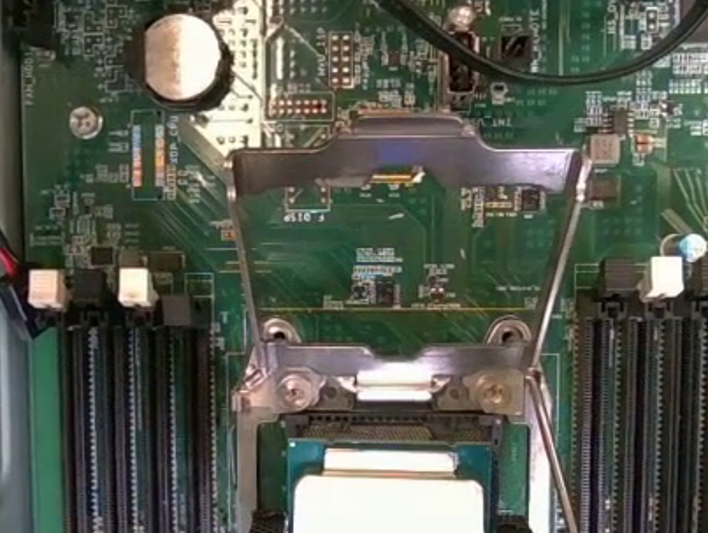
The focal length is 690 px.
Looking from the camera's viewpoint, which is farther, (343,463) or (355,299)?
(355,299)

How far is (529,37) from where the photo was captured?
15.8 centimetres

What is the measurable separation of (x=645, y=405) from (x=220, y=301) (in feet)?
0.34

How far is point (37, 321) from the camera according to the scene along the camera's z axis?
0.515 feet

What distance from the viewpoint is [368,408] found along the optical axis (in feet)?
0.53

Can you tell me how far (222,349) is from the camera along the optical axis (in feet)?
0.55

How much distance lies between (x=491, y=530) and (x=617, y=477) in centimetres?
4.2

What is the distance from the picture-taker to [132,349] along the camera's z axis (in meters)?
0.16

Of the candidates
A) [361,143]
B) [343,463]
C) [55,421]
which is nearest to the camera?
[361,143]

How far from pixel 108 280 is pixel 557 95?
4.57 inches

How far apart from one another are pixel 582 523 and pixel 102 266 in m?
0.13

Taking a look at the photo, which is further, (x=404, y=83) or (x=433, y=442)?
(x=404, y=83)

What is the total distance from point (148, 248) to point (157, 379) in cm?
3.2

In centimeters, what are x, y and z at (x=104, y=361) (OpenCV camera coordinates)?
(-6.0, 2.3, 16.2)

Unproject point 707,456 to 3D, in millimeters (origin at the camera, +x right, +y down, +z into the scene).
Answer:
(82, 44, 159)

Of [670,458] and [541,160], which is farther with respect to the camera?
[670,458]

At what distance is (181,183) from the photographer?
0.17 m

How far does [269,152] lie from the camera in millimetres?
114

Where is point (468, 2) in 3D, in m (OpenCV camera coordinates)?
(0.025, -0.059, 0.161)

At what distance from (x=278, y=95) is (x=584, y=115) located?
0.237 feet

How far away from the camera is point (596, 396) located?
162mm

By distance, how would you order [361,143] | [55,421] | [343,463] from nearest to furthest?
[361,143]
[343,463]
[55,421]

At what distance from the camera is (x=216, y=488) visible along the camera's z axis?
0.16m
